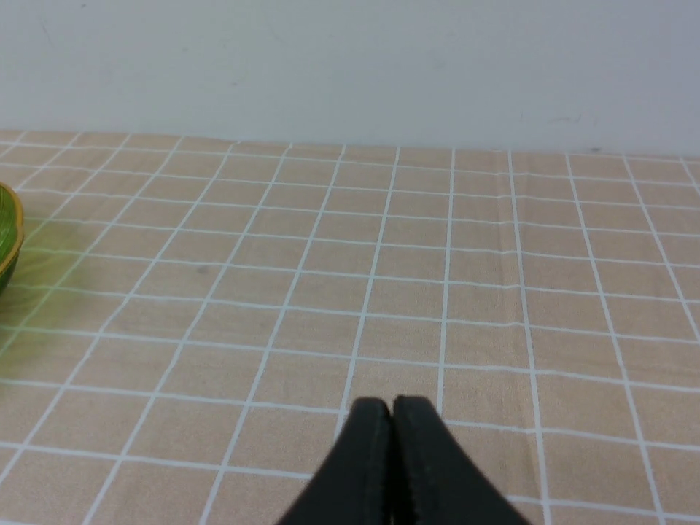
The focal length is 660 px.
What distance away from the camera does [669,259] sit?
1.367 ft

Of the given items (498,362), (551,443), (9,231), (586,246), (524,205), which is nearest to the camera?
(551,443)

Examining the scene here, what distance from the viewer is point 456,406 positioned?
0.315 metres

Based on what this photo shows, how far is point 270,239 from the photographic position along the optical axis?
442 mm

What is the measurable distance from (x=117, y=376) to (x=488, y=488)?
0.287 metres

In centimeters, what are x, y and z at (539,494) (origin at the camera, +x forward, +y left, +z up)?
(27.4, -7.9, -9.7)

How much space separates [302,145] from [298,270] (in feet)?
0.610

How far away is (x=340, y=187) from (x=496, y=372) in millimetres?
220

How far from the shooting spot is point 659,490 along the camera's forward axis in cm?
27.4

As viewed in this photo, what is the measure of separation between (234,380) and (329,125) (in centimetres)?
28.9

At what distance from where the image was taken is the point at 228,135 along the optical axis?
1.881 feet

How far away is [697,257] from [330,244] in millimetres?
236

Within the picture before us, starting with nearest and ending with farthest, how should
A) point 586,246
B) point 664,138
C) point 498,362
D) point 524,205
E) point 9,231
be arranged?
point 498,362, point 9,231, point 586,246, point 524,205, point 664,138

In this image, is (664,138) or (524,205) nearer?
(524,205)

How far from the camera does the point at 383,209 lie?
475mm

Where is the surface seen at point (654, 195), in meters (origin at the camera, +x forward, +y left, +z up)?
(0.488, -0.226, 0.050)

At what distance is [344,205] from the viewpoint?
480mm

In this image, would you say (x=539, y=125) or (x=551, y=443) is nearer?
(x=551, y=443)

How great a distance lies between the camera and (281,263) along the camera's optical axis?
0.419 metres

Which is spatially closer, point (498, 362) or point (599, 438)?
point (599, 438)

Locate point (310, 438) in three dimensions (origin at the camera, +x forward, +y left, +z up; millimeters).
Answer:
(300, 18, -80)

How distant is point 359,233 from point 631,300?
0.574 feet

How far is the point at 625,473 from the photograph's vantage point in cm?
28.2
